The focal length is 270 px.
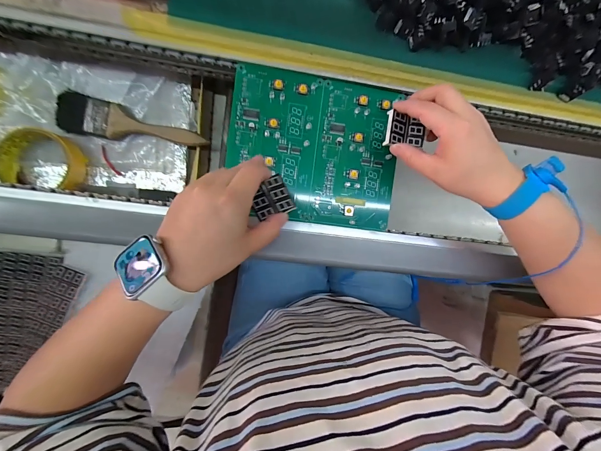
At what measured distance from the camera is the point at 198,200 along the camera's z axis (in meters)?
0.205

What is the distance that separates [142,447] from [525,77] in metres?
0.556

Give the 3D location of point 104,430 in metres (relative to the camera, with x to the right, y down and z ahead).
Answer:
(-0.158, 0.164, 0.216)

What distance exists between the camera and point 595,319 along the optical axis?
256mm

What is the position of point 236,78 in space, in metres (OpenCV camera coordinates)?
(-0.073, -0.169, 0.308)

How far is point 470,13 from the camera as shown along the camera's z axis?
0.293 metres

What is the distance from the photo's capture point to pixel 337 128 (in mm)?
320

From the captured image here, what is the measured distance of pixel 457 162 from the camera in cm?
25.5

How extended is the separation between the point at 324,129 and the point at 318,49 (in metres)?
0.085

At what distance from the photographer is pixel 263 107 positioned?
0.310 m

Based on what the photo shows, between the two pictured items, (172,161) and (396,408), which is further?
(172,161)

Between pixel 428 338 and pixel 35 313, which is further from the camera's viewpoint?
pixel 35 313

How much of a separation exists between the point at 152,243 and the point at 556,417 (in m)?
0.326

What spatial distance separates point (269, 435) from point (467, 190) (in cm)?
27.0

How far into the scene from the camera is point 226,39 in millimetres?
292

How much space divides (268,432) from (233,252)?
0.133m

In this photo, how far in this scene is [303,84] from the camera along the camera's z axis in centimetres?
30.8

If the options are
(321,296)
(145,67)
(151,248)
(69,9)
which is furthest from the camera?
(321,296)

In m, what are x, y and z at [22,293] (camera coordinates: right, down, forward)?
(-0.385, 0.093, 0.373)

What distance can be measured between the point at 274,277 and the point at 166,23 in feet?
1.199

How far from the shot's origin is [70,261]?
370 mm

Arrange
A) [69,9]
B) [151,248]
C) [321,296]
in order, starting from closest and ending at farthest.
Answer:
[151,248], [69,9], [321,296]

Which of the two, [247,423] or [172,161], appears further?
[172,161]
